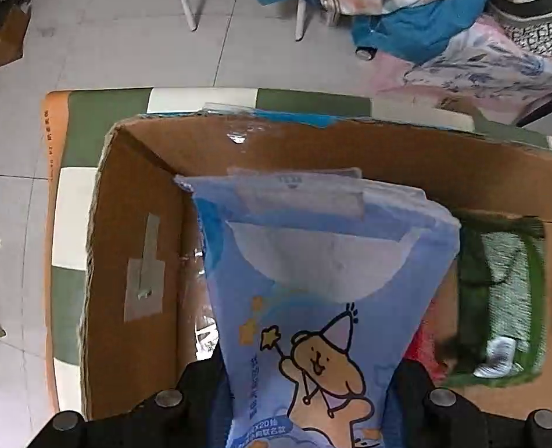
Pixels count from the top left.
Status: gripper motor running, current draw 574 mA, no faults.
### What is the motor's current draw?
574 mA

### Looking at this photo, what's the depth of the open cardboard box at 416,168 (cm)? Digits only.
15.4

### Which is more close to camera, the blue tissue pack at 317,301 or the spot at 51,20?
blue tissue pack at 317,301

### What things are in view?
Cardboard box, blue cartoon pack, green package, red item, gripper, tiled floor, fabrics

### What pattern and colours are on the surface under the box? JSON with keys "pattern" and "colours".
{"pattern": "checked", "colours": ["green", "white"]}

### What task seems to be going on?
The gripper is moving a soft pack into or out of a box.

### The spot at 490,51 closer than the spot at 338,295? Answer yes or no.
no

